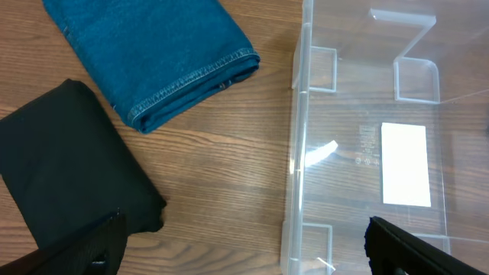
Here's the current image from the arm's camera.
hand-cam up/down offset from the tool axis to the folded blue denim cloth @ (153, 62) (inches; use signs: + is up)	0.7
the folded blue denim cloth @ (153, 62) distance along gripper axis (inches)	10.8
the folded black cloth @ (69, 168) L-R distance from jaws (inches; count right as positive)	-8.8
sideways offset of the folded blue denim cloth @ (153, 62) from fingertips (inches; use signs: + is right)	-4.9
